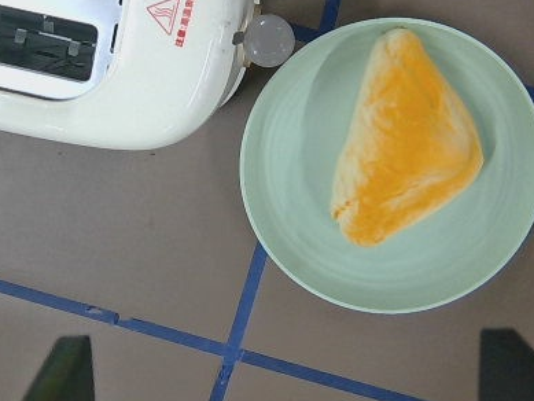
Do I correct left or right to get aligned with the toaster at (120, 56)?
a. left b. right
a
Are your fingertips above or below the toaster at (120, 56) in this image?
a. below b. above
a
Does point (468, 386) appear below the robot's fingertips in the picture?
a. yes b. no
a
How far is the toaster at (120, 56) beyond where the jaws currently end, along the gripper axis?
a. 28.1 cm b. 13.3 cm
b
